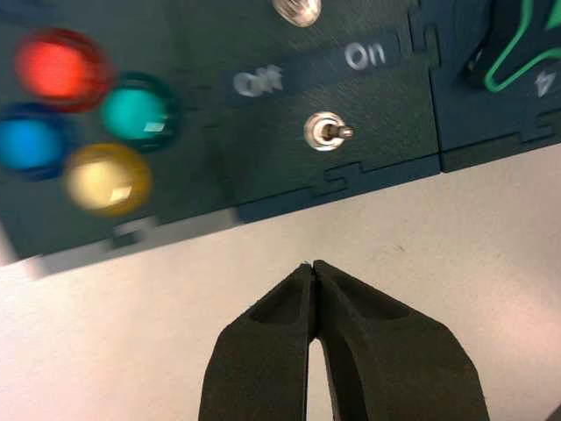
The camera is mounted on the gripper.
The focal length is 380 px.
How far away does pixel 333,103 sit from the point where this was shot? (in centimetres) Roughly 16 centimetres.
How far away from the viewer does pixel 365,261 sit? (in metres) Roughly 0.28 metres.
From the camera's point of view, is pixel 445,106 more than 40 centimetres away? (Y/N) N.
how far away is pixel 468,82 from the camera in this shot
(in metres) Roughly 0.16 metres.
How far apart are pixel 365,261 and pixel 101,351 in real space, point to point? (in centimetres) Roughly 21 centimetres.
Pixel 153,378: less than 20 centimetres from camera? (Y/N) N.
